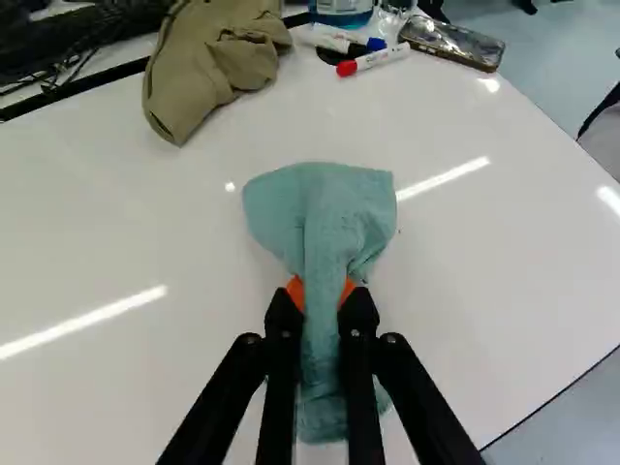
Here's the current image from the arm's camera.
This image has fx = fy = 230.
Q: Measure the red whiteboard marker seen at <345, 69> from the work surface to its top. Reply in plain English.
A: I'd say 1.7 cm.
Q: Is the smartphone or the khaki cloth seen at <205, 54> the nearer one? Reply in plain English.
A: Going with the khaki cloth.
